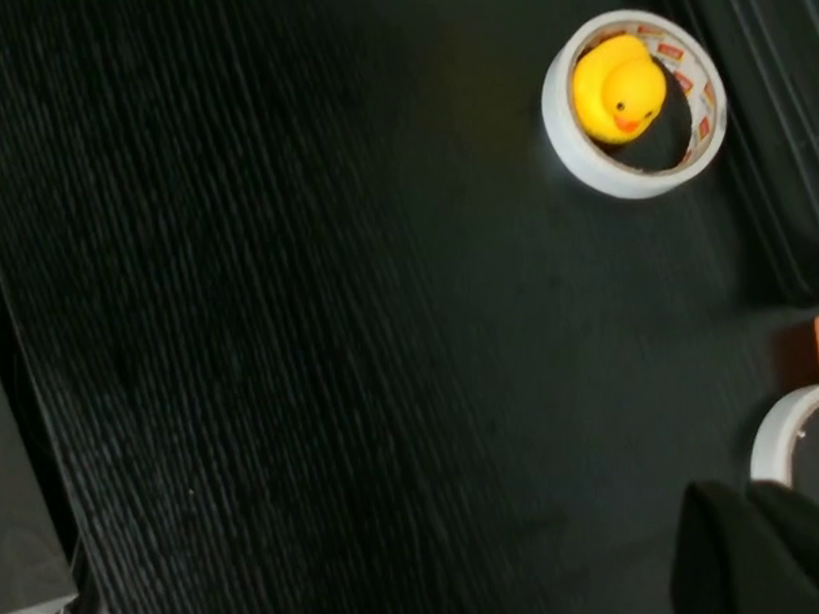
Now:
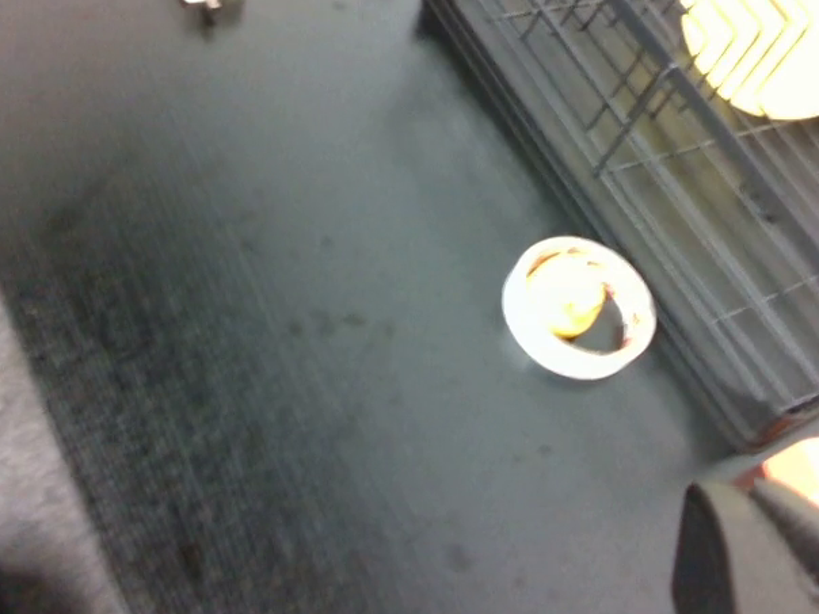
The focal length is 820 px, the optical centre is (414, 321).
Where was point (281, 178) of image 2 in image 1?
out of view
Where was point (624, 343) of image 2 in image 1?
[684, 157]
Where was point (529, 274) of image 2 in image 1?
[580, 58]
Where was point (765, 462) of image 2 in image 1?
[814, 320]
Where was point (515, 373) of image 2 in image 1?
[540, 185]
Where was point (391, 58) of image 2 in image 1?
out of view
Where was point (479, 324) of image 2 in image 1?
[504, 117]
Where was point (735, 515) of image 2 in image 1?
on the gripper
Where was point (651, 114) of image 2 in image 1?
out of view
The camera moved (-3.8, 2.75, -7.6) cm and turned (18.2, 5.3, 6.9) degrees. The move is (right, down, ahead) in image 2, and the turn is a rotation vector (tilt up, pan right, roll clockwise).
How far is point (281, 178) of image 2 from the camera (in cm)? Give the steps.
Same point in image 1: out of view, so can't triangulate
Depth ≈ 50.5 cm
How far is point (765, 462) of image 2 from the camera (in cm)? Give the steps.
Same point in image 1: (814, 320)
Lens distortion: small
Corrected for the turn = (814, 320) rotated by (-18.2, -5.3, -6.9) degrees = (751, 538)
Shift in y = 538 − 462 = 76 px
Pixels from centre = 538 − 321 = 217 px
Depth = (focal length × move down − pixels from centre × move ahead) / shift = (820 × 2.75 − 217 × (-7.6)) / 76 = (2255 − (-1649.2)) / 76 = 3904.2 / 76 = 51.4 cm
